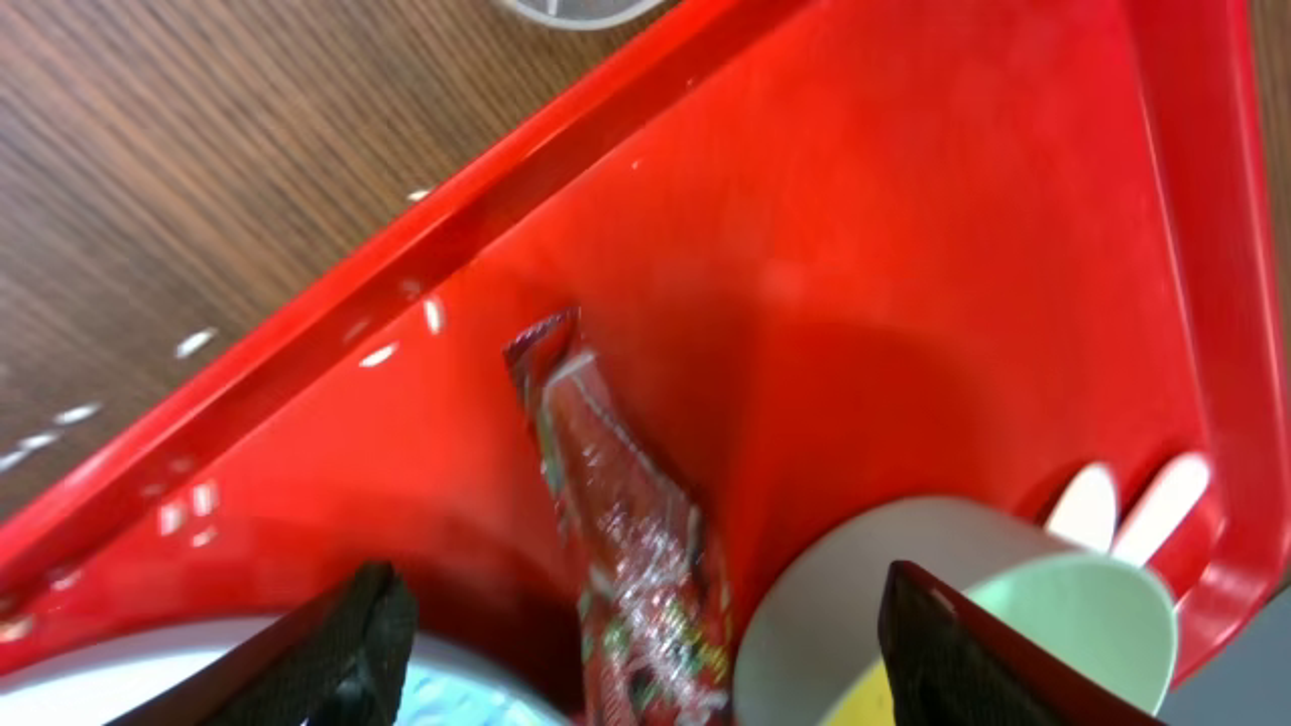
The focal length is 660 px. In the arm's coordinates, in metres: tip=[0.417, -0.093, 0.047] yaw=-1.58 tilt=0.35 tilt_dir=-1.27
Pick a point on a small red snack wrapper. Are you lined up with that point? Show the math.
Small red snack wrapper: pixel (638, 537)
Spot straight below the gripper: (568, 453)
Offset right in the picture ≈ 0.013 m
Offset up in the picture ≈ -0.019 m
Picture right, in the arm's axes = (cos(yaw), sin(yaw)) = (cos(-1.58), sin(-1.58)) = (-0.009, -1.000)
Picture up, in the arm's axes = (-sin(yaw), cos(yaw)) = (1.000, -0.009)
Move = offset right × picture right + offset up × picture up = 0.013 × (-0.009, -1.000) + (-0.019) × (1.000, -0.009) = (-0.019, -0.013) m
Target = tip + move = (0.417, -0.093) + (-0.019, -0.013) = (0.398, -0.106) m
Distance to move = √((-0.019)² + (-0.013)²) = 0.023 m
Lined up (within 0.02 m)? 0.023 ≥ 0.02, so no
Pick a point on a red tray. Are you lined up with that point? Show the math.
Red tray: pixel (890, 212)
Spot straight below the gripper: (568, 453)
Offset right in the picture ≈ 0.082 m
Offset up in the picture ≈ 0.046 m
Picture right, in the arm's axes = (cos(yaw), sin(yaw)) = (cos(-1.58), sin(-1.58)) = (-0.009, -1.000)
Picture up, in the arm's axes = (-sin(yaw), cos(yaw)) = (1.000, -0.009)
Move = offset right × picture right + offset up × picture up = 0.082 × (-0.009, -1.000) + 0.046 × (1.000, -0.009) = (0.045, -0.082) m
Target = tip + move = (0.417, -0.093) + (0.045, -0.082) = (0.462, -0.175) m
Distance to move = √(0.045² + (-0.082)²) = 0.094 m
Lined up (within 0.02 m)? 0.094 ≥ 0.02, so no
